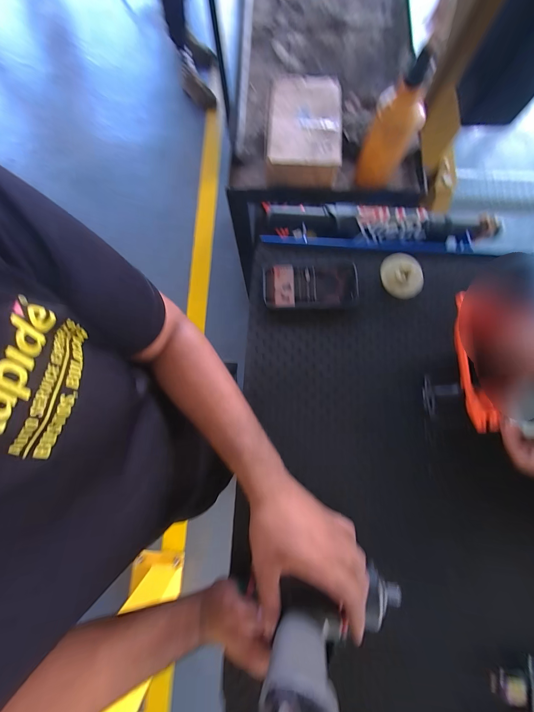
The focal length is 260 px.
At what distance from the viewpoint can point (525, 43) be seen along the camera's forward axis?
0.661m

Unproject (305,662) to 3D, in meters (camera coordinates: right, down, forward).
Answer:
(0.030, 0.239, 0.204)

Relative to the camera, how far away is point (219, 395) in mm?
312

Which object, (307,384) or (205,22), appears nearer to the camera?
(307,384)

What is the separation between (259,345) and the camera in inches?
16.29

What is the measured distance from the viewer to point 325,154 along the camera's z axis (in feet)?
1.821

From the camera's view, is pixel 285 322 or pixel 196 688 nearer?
pixel 285 322

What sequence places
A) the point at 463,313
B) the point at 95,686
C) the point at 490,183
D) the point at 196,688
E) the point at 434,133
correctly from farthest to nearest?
the point at 490,183 → the point at 196,688 → the point at 434,133 → the point at 463,313 → the point at 95,686

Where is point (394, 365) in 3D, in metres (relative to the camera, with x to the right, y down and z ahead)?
(0.198, 0.014, 0.405)

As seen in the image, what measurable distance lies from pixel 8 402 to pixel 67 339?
5.2 centimetres

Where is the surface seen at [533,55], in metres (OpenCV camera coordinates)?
(0.672, -0.755, 0.660)

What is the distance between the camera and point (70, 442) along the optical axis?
0.181m

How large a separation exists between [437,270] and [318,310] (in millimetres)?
208

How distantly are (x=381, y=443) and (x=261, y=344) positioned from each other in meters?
0.235

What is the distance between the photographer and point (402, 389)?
1.307 feet

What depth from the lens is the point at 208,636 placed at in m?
0.309

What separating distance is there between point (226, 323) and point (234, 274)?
12.14 inches

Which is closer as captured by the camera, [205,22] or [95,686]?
[95,686]

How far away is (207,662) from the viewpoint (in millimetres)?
1373

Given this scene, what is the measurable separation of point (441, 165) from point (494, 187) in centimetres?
58.8

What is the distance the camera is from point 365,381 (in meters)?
0.406

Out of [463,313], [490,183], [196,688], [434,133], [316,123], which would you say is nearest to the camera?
[463,313]

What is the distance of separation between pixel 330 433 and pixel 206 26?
8.519 ft
